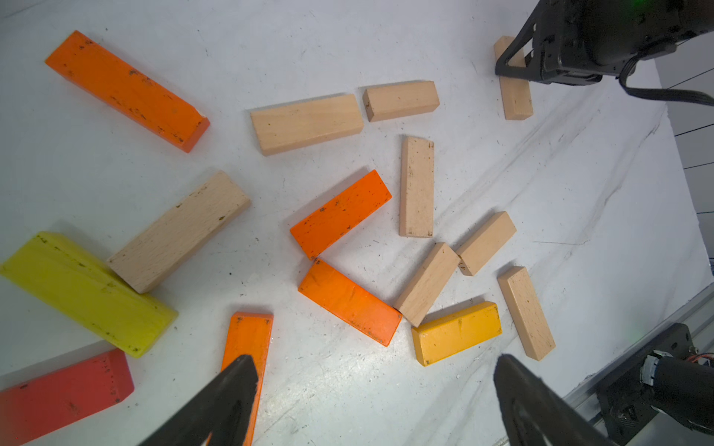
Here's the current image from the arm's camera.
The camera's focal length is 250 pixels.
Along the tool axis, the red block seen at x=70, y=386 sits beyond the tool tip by 0.031 m.
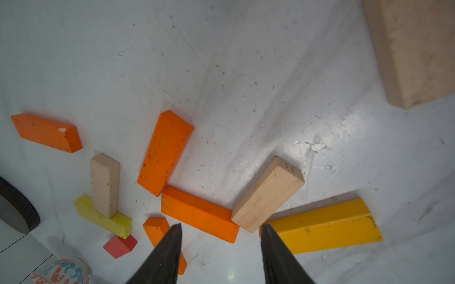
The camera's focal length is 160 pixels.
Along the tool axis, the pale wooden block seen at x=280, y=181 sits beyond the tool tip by 0.036 m.
